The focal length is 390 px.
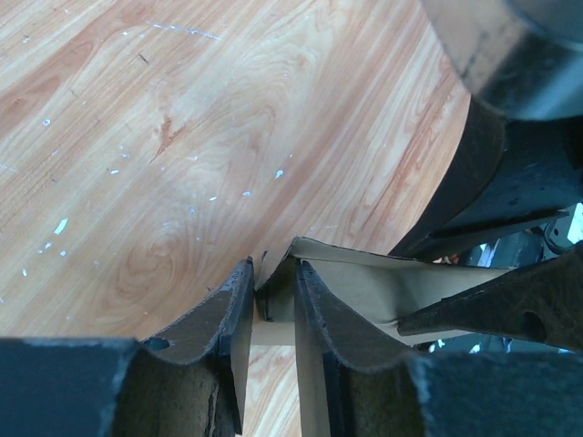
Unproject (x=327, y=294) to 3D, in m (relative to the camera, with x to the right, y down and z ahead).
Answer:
(0.010, 0.021, 0.109)

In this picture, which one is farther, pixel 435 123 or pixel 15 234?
pixel 435 123

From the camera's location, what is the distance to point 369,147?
285 millimetres

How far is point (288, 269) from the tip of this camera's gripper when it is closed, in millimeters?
5

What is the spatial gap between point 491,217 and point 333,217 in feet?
0.436

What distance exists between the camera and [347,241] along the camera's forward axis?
0.860 ft

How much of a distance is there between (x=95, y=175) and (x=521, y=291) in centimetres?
19.3

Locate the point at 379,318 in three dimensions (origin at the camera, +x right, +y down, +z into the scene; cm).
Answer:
(3.6, 4.1, 16.4)

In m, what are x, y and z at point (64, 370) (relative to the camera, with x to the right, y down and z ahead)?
(-0.019, 0.012, 0.031)

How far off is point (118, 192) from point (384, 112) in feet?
0.647

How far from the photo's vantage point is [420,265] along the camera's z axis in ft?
0.565

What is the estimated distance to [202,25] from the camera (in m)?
0.244

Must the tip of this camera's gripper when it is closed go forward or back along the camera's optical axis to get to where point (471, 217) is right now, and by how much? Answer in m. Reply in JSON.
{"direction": "back", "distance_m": 0.019}

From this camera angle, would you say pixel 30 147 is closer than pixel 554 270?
No

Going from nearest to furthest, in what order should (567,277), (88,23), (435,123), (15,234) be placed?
(567,277)
(15,234)
(88,23)
(435,123)

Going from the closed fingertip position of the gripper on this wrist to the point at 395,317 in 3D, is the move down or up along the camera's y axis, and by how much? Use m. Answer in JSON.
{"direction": "down", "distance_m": 0.023}

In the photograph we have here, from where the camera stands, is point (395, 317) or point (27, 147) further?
point (27, 147)

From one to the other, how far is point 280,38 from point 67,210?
6.89 inches

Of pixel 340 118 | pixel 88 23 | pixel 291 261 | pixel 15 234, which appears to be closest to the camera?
pixel 291 261

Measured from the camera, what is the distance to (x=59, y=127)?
197 mm

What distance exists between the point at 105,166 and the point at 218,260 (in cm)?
7.9

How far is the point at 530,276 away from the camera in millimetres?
96

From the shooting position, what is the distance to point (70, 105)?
0.201 metres

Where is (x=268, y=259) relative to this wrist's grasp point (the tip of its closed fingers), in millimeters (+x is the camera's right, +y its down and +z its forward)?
(-7, 6, 84)

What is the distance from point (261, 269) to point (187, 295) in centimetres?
4.5

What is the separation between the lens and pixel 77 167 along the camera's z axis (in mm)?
197

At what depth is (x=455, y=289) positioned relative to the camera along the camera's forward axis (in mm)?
177
